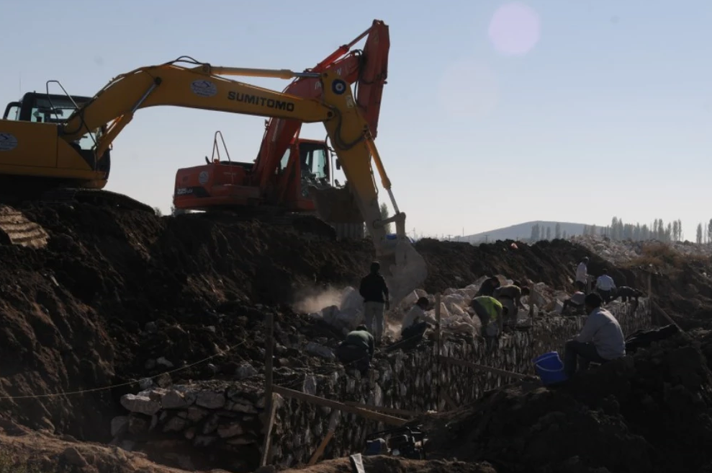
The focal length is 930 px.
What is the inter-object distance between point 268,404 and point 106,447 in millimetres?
2528

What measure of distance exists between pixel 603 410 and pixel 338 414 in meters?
2.99

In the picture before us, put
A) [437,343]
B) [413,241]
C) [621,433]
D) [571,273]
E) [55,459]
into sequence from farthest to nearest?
[571,273], [413,241], [437,343], [621,433], [55,459]

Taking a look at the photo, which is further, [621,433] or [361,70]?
[361,70]

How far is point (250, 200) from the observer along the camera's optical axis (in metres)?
19.4

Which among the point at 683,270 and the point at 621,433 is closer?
the point at 621,433

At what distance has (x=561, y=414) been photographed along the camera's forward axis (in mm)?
8058

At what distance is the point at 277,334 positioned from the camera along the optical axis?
13.7 meters

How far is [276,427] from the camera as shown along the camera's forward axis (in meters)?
9.10

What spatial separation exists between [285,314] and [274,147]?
201 inches

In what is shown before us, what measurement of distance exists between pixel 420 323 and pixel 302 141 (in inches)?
287

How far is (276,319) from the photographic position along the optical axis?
14.5 m

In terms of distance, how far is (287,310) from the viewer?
15648mm

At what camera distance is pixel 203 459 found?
912cm

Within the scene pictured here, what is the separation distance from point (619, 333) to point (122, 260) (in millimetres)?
7698

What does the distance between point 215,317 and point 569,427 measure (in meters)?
6.54

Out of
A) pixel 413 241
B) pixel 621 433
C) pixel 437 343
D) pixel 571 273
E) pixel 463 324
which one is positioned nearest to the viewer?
pixel 621 433

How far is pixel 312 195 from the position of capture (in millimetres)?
19514

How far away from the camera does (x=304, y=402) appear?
9462 millimetres

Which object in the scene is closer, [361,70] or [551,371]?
[551,371]

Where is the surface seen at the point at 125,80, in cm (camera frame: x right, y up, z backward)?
(-362, 245, -1463)

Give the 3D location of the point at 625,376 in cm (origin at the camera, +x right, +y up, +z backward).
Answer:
(253, -132, -877)

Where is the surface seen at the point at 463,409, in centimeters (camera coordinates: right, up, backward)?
(103, -166, -894)
